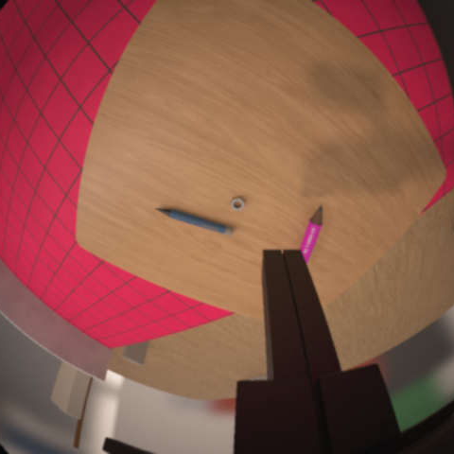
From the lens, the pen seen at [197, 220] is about 20.7 cm away.
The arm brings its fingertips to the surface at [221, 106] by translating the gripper 4.3 cm to the left, 9.8 cm up and 8.6 cm forward.
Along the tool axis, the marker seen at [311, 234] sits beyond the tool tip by 9.2 cm.
